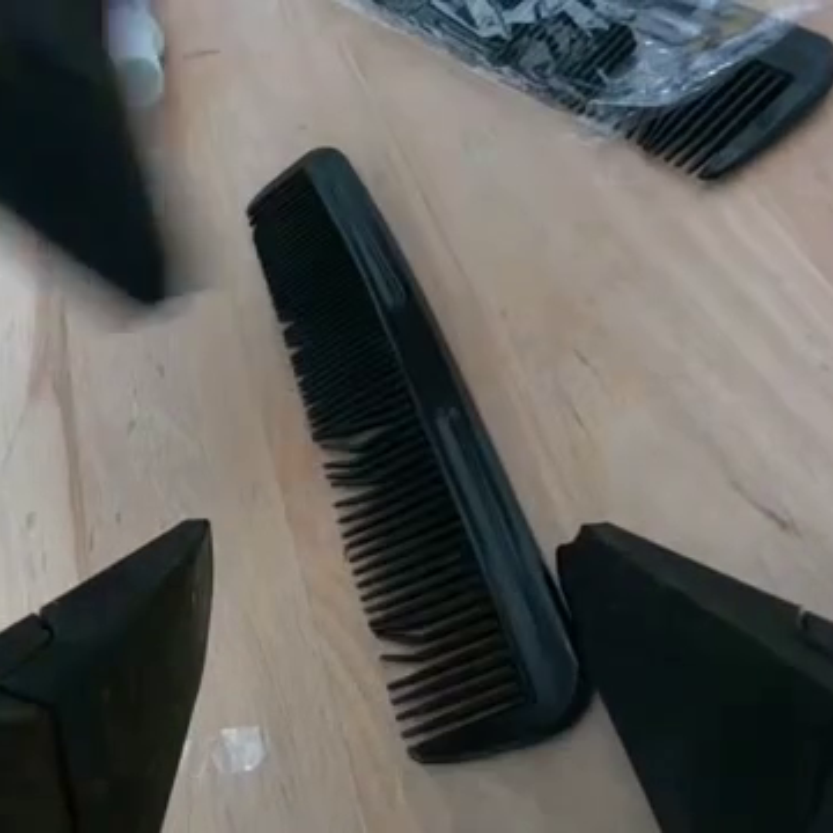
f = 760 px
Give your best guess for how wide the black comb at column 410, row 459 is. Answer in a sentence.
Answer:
The real-world width of the black comb at column 410, row 459 is close to 1.1in.
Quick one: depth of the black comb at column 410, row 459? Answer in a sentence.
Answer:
The range from the camera to the black comb at column 410, row 459 is 5.0in.
